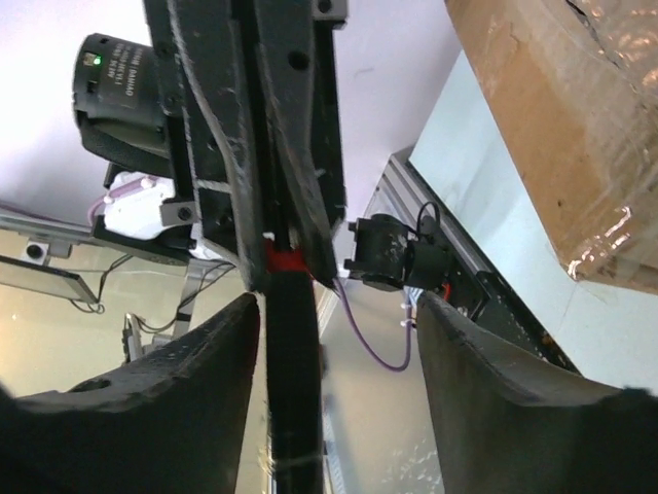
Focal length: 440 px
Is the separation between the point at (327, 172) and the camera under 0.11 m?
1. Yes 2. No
2.

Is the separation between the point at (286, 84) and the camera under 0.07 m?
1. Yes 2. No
2.

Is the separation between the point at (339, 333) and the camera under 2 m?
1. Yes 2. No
1.

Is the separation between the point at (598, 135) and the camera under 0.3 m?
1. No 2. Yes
2.

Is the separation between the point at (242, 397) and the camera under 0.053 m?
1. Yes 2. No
2.

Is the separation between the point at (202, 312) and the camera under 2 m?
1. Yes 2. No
1.

